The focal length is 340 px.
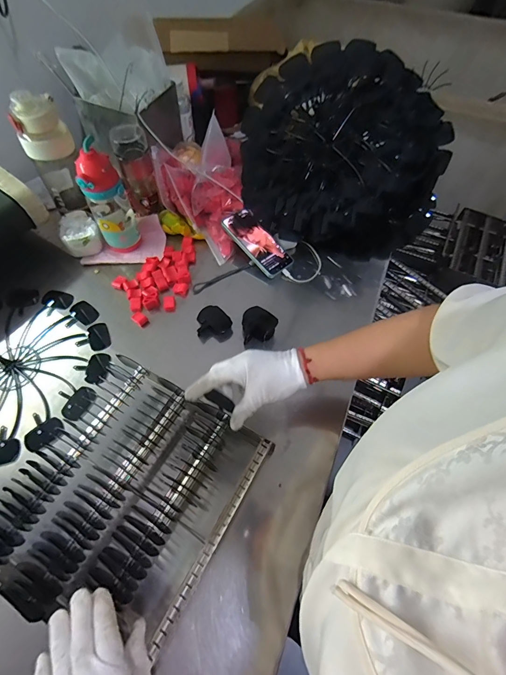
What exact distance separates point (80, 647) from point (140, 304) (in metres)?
0.496

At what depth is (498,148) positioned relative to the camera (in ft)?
3.774

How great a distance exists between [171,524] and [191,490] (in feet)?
0.190

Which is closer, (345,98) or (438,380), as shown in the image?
(438,380)

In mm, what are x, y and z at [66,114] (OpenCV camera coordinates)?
(-446, -534, 808)

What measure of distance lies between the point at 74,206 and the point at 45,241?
153 mm

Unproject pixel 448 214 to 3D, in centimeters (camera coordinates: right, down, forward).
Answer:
(69.2, -43.7, 119.6)

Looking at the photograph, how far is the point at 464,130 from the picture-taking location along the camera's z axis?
3.629 ft

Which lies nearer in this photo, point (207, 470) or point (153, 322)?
point (207, 470)

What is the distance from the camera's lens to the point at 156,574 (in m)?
0.499

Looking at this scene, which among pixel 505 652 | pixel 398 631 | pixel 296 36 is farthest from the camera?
pixel 296 36

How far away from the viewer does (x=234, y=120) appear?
96.3 centimetres

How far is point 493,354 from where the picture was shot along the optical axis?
24.5 centimetres

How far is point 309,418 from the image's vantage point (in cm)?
67.7

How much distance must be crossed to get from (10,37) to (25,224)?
0.401 meters

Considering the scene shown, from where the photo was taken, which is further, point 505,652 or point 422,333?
point 422,333

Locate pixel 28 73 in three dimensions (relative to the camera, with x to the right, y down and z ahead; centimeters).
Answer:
(-49.8, -58.5, 75.0)

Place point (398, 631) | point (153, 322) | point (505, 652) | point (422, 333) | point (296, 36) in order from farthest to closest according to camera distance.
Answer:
point (296, 36) > point (153, 322) > point (422, 333) > point (398, 631) > point (505, 652)

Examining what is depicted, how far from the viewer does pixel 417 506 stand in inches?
9.11

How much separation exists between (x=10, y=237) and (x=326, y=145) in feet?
2.095

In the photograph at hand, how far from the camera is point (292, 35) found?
4.823 feet

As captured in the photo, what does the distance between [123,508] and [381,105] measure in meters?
0.834

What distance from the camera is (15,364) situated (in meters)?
0.603
